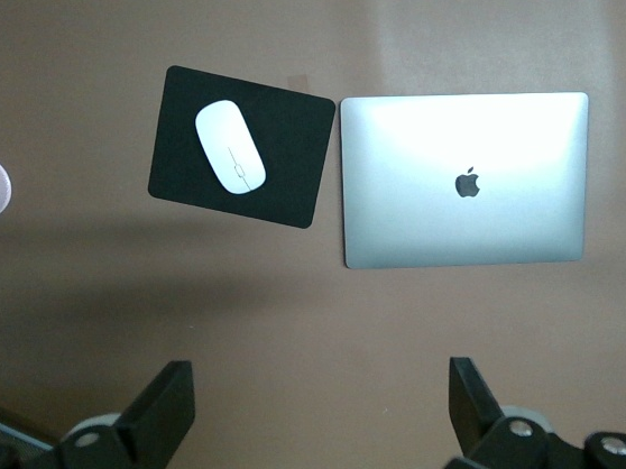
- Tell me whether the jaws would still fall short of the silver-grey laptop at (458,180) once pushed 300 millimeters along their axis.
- yes
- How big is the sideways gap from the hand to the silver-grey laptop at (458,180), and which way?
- 14.2 centimeters to the right
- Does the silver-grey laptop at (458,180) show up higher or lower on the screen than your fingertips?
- higher
